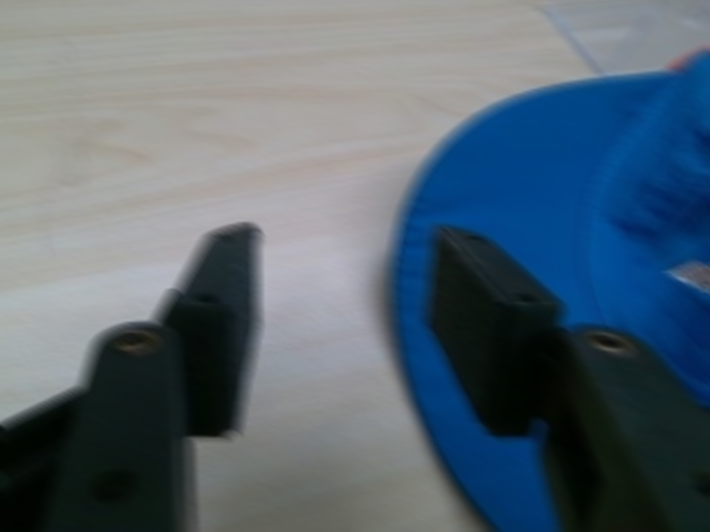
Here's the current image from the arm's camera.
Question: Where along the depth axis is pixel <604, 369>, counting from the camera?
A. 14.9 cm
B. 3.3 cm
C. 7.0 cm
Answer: C. 7.0 cm

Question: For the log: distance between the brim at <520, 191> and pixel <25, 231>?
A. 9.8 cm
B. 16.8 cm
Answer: B. 16.8 cm

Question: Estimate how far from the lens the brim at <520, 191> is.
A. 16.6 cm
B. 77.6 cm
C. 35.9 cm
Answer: A. 16.6 cm

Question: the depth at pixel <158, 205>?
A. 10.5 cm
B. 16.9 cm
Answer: B. 16.9 cm

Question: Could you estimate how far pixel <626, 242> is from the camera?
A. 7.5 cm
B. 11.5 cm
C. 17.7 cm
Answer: C. 17.7 cm

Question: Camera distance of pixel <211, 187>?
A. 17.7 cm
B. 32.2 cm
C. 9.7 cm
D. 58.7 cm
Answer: A. 17.7 cm

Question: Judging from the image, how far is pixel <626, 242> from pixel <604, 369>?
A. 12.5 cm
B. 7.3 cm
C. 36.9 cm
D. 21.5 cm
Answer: A. 12.5 cm

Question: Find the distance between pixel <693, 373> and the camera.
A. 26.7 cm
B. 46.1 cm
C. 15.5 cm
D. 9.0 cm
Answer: C. 15.5 cm

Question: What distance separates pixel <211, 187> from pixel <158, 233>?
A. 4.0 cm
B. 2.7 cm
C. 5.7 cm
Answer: B. 2.7 cm

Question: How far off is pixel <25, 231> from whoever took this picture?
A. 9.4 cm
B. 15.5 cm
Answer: B. 15.5 cm

